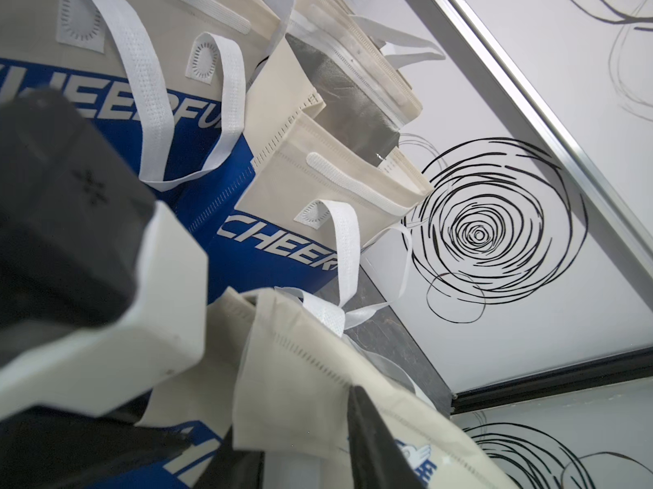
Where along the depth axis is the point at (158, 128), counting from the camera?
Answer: 16.8 centimetres
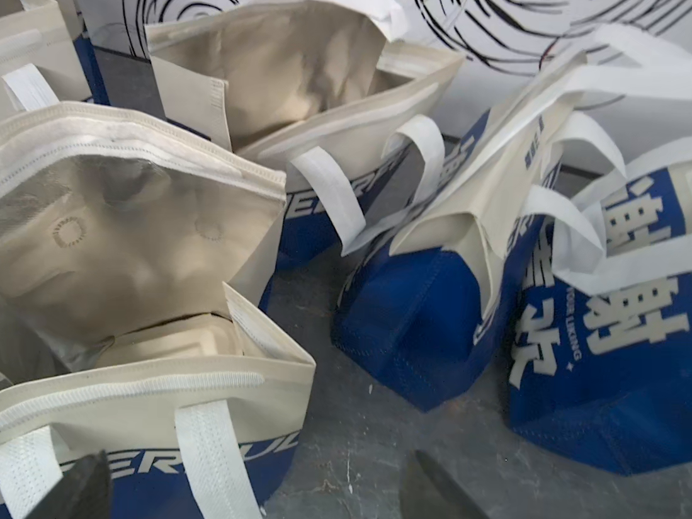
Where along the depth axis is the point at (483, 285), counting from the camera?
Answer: 30.6 centimetres
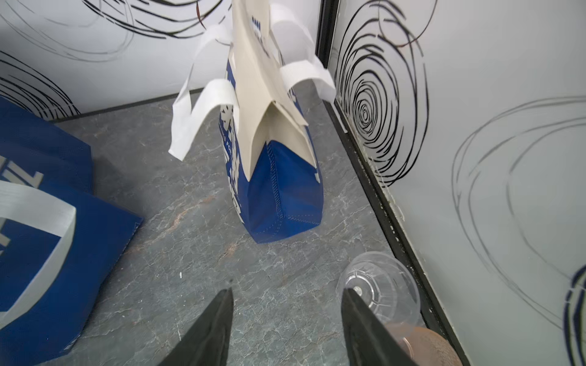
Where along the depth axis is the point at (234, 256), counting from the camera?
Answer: 33.6 centimetres
